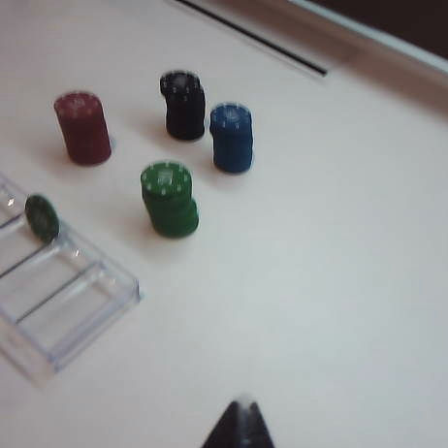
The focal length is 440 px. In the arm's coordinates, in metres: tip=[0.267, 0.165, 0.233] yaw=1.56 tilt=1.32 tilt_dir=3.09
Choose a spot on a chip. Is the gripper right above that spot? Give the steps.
Chip: at (42, 217)
Where the gripper would land: below the image
Gap right in the image ~ -0.161 m
Gap up in the image ~ 0.203 m
Image right, in the arm's axes = (cos(yaw), sin(yaw)) = (cos(1.56), sin(1.56)) = (0.011, 1.000)
Image up, in the arm's axes = (-sin(yaw), cos(yaw)) = (-1.000, 0.011)
Move = gap right * image right + gap up * image up = -0.161 * (0.011, 1.000) + 0.203 * (-1.000, 0.011) = (-0.205, -0.159) m
Goal = tip + move = (0.267, 0.165) + (-0.205, -0.159) = (0.062, 0.006) m
Length of the move = sqrt((-0.205)**2 + (-0.159)**2) = 0.259 m
Lined up (within 0.02 m)? 0.259 >= 0.02, so no
